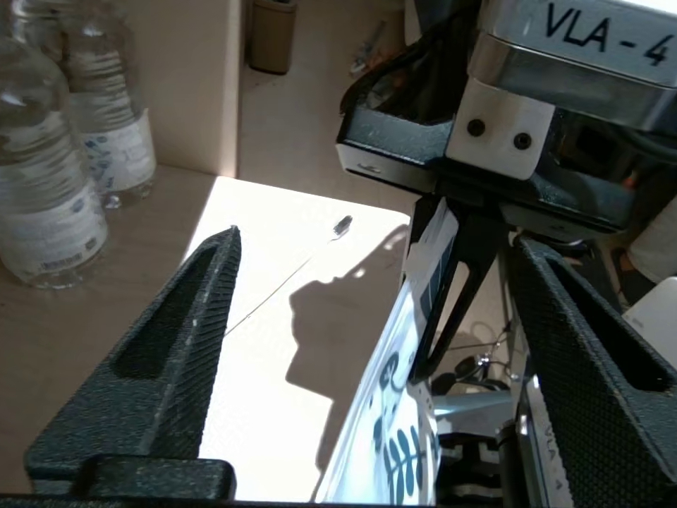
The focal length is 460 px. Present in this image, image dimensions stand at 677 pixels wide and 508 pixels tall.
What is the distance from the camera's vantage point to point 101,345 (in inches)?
12.17

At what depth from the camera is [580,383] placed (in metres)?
0.083

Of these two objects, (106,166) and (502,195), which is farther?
(106,166)

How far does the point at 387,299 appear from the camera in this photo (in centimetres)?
38.2

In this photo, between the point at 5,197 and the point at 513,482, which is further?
the point at 513,482

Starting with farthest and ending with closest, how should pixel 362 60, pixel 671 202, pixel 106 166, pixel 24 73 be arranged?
pixel 362 60 > pixel 671 202 > pixel 106 166 > pixel 24 73

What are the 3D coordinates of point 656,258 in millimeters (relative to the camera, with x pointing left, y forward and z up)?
(-1027, 1460, -15)

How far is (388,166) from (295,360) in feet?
0.581

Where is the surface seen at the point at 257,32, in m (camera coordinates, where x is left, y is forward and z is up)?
(0.334, 1.884, 0.912)

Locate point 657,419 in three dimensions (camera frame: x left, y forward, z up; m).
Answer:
(-0.049, 0.068, -0.025)

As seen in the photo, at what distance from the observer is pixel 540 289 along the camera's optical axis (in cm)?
10.2

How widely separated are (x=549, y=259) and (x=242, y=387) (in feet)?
0.813

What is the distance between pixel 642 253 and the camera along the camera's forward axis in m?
1.490

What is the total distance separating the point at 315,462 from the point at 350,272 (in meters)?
0.160

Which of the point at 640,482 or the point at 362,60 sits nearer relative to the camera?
the point at 640,482

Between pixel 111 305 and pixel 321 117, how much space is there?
1.648 m

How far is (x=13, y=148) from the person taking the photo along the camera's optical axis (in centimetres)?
24.5

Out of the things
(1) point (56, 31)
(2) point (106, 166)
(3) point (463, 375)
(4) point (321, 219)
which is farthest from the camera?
(3) point (463, 375)

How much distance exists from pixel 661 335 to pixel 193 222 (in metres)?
0.380

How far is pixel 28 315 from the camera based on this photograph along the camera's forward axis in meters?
0.313

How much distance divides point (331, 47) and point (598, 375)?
2387mm

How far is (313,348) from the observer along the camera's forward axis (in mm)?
339

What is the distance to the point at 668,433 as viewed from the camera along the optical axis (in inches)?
2.60
